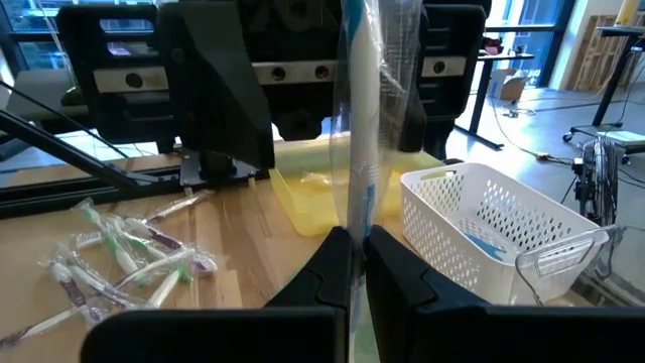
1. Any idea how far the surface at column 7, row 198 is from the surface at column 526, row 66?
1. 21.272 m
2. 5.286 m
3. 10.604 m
2.
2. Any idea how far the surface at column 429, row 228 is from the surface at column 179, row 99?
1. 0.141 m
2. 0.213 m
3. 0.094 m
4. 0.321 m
4.
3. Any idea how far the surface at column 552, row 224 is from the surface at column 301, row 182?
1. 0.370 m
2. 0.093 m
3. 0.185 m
1.
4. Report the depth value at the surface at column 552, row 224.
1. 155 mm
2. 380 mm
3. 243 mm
2.
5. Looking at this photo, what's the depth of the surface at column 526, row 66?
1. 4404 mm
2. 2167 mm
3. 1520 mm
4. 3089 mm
1.
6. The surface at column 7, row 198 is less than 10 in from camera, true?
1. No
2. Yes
1.
